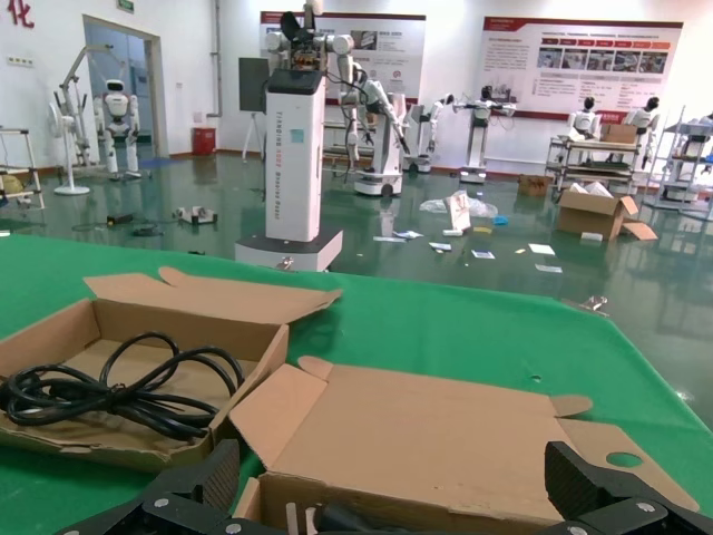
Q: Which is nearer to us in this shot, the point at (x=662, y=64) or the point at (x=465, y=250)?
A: The point at (x=465, y=250)
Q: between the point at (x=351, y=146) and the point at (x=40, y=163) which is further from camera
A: The point at (x=40, y=163)
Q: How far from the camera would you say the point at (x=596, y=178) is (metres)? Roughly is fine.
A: 5.8 meters
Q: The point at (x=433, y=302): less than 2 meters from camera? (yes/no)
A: Yes
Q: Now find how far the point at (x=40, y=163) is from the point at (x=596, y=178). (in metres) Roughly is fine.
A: 7.0 meters
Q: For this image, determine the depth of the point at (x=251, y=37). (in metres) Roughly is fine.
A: 6.6 meters
